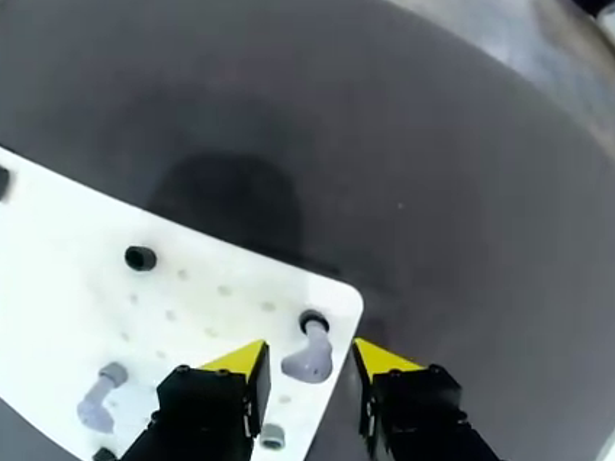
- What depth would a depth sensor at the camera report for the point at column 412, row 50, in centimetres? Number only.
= 15.2
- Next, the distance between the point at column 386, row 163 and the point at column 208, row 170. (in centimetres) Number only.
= 8.4
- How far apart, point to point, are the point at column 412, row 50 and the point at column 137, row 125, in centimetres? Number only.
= 15.9
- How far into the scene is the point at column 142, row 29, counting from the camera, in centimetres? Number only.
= 13.9
